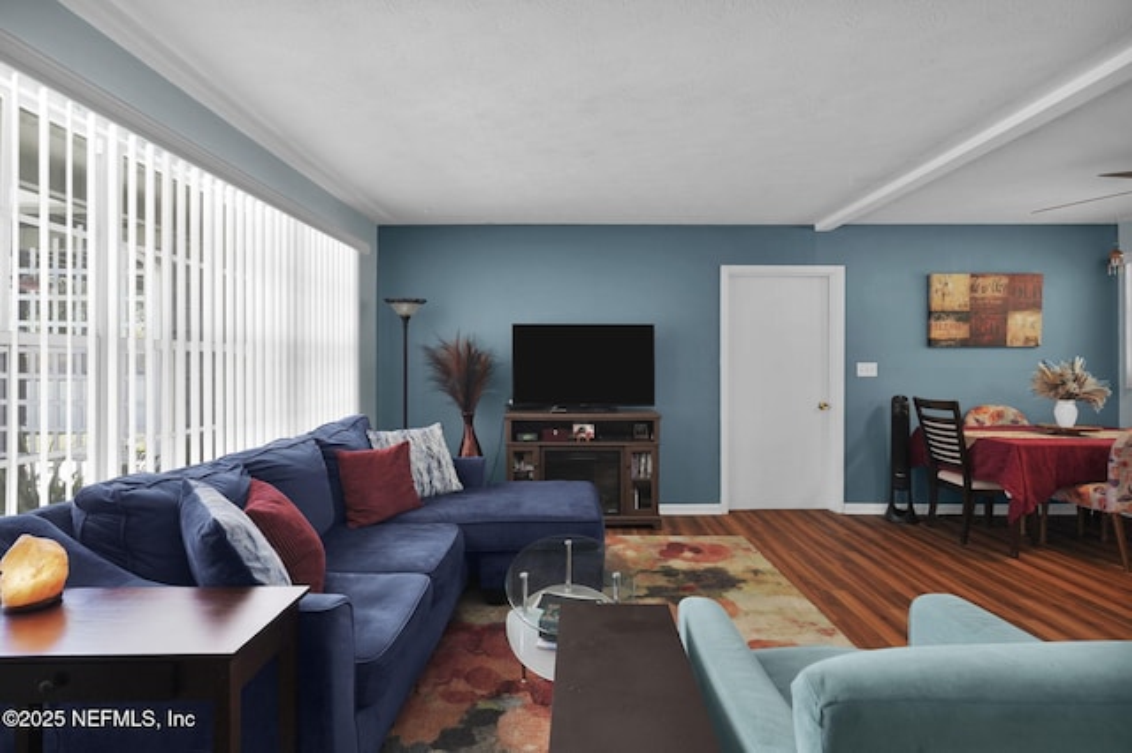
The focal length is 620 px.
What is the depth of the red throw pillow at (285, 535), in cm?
209.2
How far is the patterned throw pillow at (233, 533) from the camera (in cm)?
173.8
